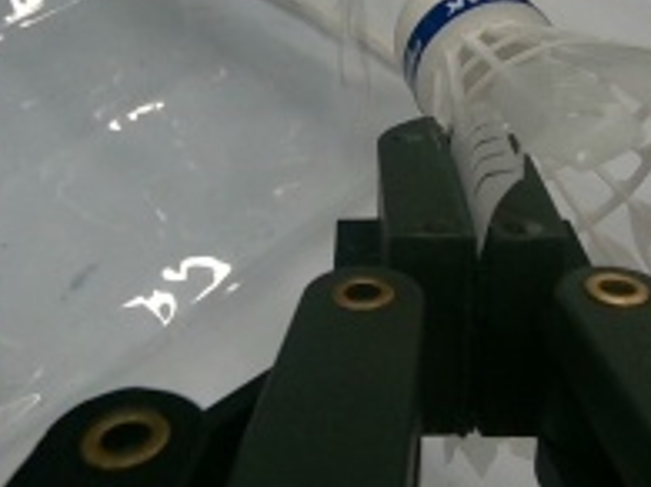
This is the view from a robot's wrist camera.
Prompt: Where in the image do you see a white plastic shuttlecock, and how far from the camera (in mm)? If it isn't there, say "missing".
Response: 522,81, 126 mm

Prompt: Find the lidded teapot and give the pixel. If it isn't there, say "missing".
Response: missing

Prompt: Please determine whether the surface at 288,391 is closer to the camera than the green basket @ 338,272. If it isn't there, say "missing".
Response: missing

